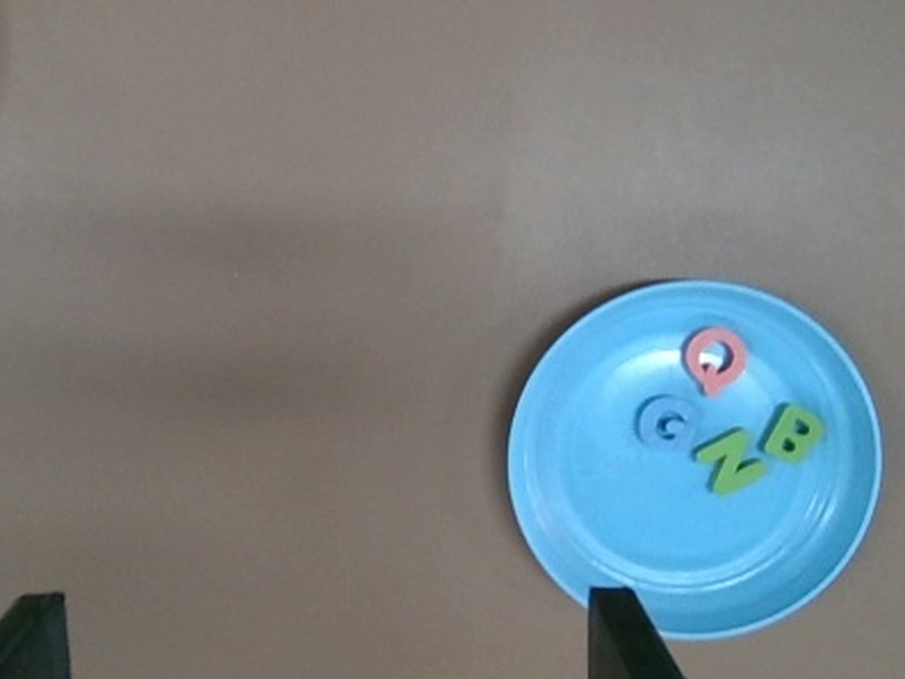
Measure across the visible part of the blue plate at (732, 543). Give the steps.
True span ~ 19.7 cm
Edges: (524, 388), (868, 523)
Apparent span = sqrt((868 - 524)**2 + (523 - 388)**2) = 370 px
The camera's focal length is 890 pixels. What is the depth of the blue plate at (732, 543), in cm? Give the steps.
Depth = focal length * true span / apparent span = 890 * 19.7 / 370 = 47.4 cm
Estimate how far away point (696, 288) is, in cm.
47.0
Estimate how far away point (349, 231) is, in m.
0.506
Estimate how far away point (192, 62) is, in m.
0.507
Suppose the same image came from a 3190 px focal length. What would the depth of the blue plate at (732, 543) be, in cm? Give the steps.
Depth = focal length * true span / apparent span = 3190 * 19.7 / 370 = 169.8 cm
